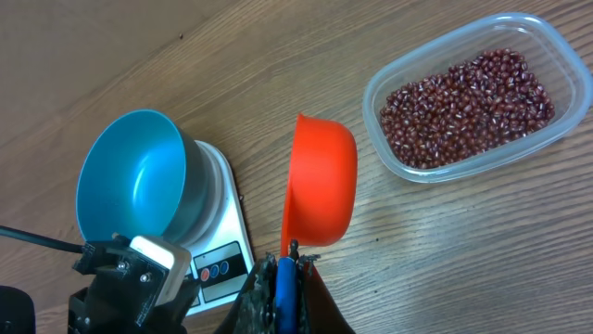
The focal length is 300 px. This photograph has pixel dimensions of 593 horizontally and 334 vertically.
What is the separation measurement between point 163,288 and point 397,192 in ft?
0.78

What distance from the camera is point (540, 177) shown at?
274 millimetres

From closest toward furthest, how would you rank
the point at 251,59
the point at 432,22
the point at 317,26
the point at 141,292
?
1. the point at 141,292
2. the point at 432,22
3. the point at 317,26
4. the point at 251,59

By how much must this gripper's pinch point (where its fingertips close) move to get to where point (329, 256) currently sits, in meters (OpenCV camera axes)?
(0.039, 0.065, 0.236)

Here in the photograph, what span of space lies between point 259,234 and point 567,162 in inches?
12.52

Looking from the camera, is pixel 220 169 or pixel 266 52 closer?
pixel 220 169

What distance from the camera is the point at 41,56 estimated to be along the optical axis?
1.601 feet

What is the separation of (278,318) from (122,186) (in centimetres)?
40.1

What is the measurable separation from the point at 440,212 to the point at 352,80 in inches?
7.27

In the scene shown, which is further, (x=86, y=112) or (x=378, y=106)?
(x=86, y=112)

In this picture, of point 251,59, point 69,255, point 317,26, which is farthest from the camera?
point 69,255

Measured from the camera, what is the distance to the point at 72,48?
1.609 feet

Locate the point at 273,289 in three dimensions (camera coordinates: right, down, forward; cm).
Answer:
(-0.5, 3.0, 7.3)

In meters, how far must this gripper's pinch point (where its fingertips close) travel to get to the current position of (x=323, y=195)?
0.03

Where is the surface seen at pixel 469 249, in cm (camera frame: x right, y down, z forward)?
(16.5, 7.9, 28.2)

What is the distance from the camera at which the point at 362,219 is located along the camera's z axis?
1.072 feet

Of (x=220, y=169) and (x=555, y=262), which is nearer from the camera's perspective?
(x=555, y=262)

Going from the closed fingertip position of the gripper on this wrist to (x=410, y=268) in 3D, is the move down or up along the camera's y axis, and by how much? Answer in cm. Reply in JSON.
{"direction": "down", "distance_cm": 6.7}

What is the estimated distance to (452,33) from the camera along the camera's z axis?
0.862 ft

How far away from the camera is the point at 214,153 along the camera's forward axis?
39.4 cm

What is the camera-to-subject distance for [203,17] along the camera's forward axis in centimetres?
50.1

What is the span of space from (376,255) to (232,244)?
165 millimetres

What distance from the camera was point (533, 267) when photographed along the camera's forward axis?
26.1 cm

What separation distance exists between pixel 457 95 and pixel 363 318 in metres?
0.24

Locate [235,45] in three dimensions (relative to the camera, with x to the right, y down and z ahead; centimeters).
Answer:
(-9.0, -18.5, 46.5)

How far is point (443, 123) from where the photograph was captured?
0.898 ft

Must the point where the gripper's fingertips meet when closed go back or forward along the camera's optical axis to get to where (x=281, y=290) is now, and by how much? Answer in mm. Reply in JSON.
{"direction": "back", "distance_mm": 24}
